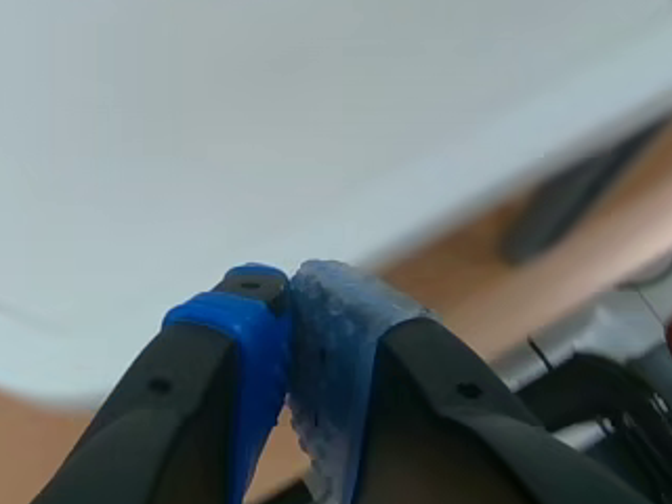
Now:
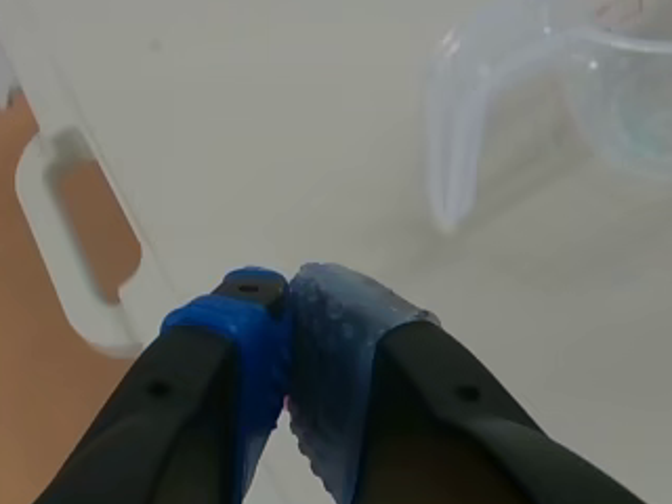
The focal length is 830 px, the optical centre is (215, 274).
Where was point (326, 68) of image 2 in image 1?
out of view
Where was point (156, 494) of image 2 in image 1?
on the gripper
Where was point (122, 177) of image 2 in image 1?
out of view
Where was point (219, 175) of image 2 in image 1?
out of view
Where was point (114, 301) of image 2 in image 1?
out of view
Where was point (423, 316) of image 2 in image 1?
on the gripper
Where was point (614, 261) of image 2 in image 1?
out of view
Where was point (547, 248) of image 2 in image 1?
out of view
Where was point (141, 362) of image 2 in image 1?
on the gripper
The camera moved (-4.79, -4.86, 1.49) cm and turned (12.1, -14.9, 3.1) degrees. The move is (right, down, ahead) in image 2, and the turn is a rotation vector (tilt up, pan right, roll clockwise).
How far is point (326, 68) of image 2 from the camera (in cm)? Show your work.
In image 1: out of view, so can't triangulate
Estimated depth ≈ 37.4 cm
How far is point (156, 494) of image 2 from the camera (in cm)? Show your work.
In image 1: it moves with the camera, so can't triangulate
Estimated depth ≈ 6.8 cm
